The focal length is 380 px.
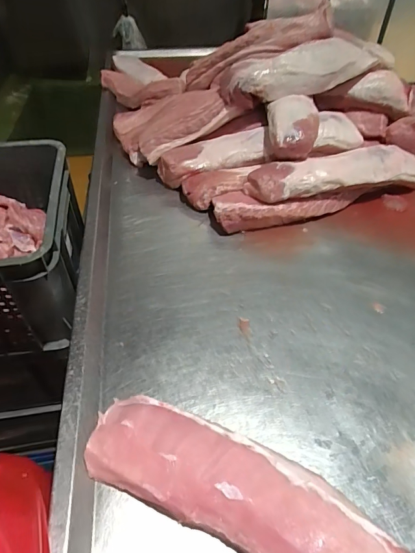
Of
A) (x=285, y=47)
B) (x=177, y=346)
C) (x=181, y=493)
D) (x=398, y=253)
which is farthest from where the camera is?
(x=285, y=47)

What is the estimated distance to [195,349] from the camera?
0.65m

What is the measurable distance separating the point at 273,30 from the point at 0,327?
3.388 ft

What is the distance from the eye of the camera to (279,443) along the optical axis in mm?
542

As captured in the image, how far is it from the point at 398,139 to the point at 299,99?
29.2 cm

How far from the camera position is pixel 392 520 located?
1.580 feet

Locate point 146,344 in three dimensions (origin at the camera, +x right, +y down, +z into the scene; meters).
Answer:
(-0.104, 0.118, 0.647)

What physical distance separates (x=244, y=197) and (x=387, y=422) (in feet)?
1.81

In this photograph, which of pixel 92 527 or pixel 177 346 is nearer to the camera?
pixel 92 527

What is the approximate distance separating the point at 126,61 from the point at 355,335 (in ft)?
4.57

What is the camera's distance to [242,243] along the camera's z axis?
85.9cm

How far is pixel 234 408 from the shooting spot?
22.80 inches

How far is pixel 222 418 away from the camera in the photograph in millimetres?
566

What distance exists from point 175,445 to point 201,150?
2.380ft

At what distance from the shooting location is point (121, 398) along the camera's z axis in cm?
57.0

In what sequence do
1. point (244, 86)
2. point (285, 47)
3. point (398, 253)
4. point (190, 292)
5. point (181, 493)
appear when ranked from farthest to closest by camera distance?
point (285, 47)
point (244, 86)
point (398, 253)
point (190, 292)
point (181, 493)

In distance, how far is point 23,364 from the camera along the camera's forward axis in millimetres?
750

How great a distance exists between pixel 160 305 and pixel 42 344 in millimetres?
246

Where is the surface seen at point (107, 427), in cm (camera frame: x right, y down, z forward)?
(-13.7, 20.6, 51.3)

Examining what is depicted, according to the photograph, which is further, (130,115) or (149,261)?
(130,115)

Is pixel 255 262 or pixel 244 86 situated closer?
pixel 255 262

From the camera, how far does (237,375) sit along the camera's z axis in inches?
24.26

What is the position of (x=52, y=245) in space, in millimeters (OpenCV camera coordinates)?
(-251, -50, 610)
